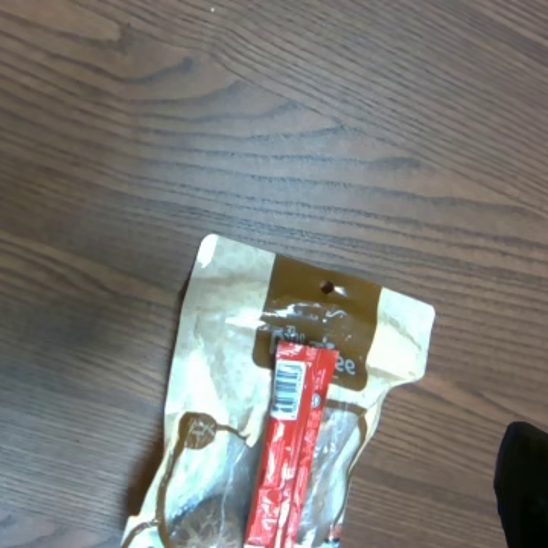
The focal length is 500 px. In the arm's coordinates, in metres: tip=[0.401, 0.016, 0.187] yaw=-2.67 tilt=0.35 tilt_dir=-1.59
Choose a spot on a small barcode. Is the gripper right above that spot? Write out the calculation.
Small barcode: pixel (288, 382)
Where the gripper would land: (168, 283)
Gap right in the picture ≈ 0.061 m
Gap up in the picture ≈ -0.049 m
Picture right, in the arm's axes = (cos(yaw), sin(yaw)) = (cos(-2.67), sin(-2.67)) = (-0.891, -0.454)
Picture up, in the arm's axes = (-sin(yaw), cos(yaw)) = (0.454, -0.891)
Move = gap right * picture right + gap up * picture up = 0.061 * (-0.891, -0.454) + (-0.049) * (0.454, -0.891) = (-0.077, 0.016) m
Target = tip + move = (0.401, 0.016) + (-0.077, 0.016) = (0.324, 0.032) m
Length of the move = sqrt((-0.077)^2 + 0.016^2) = 0.079 m
Lined up (within 0.02 m)? 0.079 >= 0.02, so no
